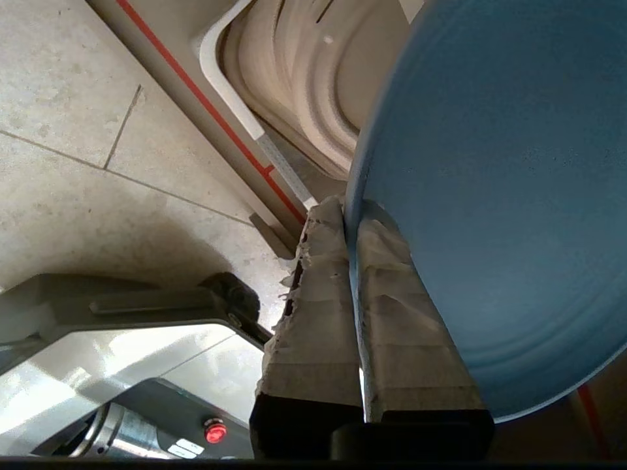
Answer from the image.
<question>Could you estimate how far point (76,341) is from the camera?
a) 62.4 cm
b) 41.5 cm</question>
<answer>b</answer>
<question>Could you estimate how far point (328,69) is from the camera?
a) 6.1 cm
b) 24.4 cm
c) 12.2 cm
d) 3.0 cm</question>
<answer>b</answer>
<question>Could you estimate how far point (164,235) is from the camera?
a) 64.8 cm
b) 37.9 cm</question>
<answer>a</answer>
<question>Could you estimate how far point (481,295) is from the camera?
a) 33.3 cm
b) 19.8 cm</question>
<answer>b</answer>
